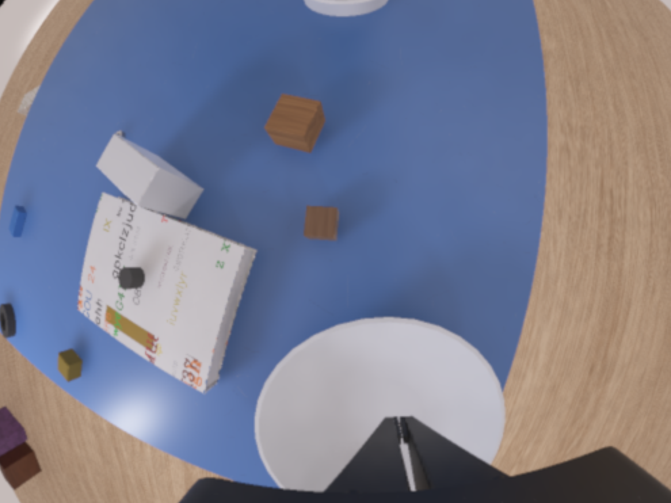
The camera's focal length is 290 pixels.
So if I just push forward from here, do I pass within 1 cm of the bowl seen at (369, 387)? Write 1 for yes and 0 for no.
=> 0
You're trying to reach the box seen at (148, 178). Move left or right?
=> Left
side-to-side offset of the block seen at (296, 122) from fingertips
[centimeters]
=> 6.3 cm left
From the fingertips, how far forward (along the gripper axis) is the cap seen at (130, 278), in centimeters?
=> 4.4 cm
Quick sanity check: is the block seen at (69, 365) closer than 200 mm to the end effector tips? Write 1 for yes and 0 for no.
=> 0
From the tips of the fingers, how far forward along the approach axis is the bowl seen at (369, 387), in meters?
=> 0.087 m
